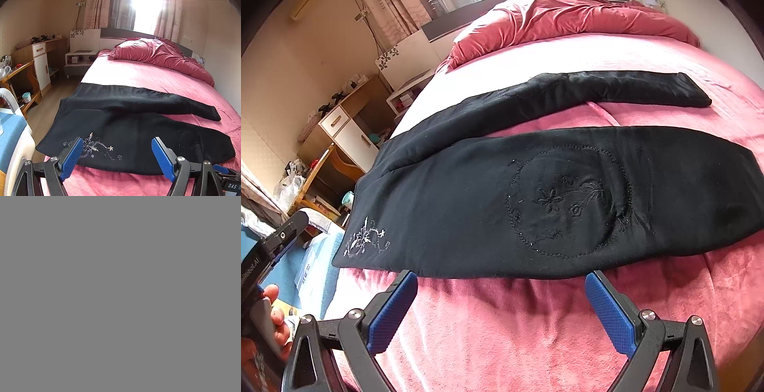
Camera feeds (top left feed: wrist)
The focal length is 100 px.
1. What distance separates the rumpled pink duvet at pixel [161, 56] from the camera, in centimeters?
104.7 centimeters
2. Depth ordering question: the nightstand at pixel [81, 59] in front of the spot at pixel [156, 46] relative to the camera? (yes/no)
no
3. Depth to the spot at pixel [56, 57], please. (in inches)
62.5 inches
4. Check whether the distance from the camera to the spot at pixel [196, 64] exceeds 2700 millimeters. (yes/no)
no
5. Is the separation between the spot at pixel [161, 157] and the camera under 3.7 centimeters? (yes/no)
no
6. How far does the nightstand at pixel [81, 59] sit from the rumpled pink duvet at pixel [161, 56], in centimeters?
126.9 centimeters
